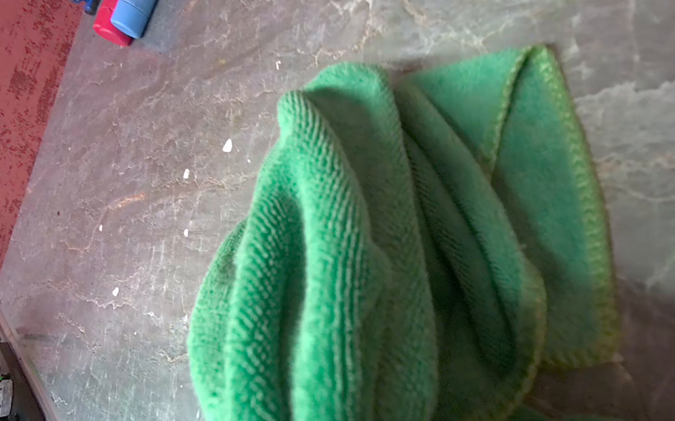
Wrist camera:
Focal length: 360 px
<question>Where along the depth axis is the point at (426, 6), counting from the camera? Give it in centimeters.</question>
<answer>I'd estimate 16.7 cm.</answer>
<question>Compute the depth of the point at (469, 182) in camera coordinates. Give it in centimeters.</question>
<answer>The camera is 11.8 cm from the point at (469, 182).</answer>
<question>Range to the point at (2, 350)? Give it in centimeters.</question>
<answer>The camera is 42.7 cm from the point at (2, 350).</answer>
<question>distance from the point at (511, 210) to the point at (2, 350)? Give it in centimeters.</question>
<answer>Estimated: 57.2 cm.</answer>
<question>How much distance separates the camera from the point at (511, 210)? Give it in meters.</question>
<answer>It's 0.120 m away.</answer>
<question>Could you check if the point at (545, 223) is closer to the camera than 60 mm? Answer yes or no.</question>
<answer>no</answer>
